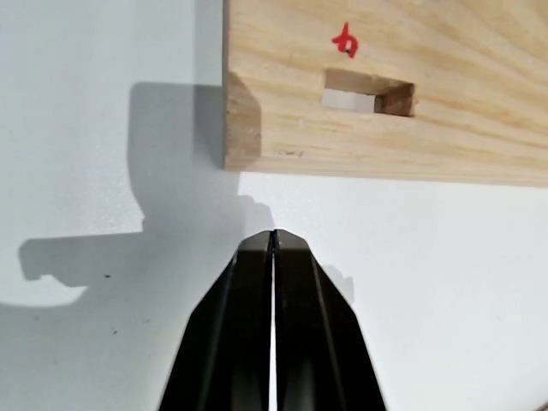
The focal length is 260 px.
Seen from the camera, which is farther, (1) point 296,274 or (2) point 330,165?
(2) point 330,165

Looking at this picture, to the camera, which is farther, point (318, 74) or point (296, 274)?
point (318, 74)

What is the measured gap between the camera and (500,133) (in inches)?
4.88

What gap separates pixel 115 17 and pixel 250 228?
0.099 m

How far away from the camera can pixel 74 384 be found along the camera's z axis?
10.6 centimetres

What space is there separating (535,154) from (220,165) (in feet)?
0.537

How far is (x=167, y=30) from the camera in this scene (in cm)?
10.4

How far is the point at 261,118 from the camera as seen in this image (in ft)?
0.302

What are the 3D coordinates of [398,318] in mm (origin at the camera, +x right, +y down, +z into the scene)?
(72, 57, 151)

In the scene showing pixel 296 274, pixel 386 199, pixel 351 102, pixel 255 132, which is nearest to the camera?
pixel 296 274

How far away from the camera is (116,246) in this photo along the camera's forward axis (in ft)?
0.351

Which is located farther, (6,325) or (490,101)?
(490,101)

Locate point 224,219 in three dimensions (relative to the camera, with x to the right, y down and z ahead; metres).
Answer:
(-0.022, 0.000, 0.117)

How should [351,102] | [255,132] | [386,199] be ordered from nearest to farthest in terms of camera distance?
[255,132] → [351,102] → [386,199]

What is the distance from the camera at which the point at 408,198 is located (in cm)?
14.2

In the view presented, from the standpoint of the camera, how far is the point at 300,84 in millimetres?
93

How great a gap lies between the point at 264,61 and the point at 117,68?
0.194 feet

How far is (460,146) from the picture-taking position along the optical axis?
11.8 centimetres

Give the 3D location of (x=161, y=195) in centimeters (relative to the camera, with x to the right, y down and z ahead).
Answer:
(-4.8, -1.0, 11.0)

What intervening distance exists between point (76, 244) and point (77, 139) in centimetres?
4.1

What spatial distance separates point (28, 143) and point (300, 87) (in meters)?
0.102

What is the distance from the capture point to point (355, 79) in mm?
103
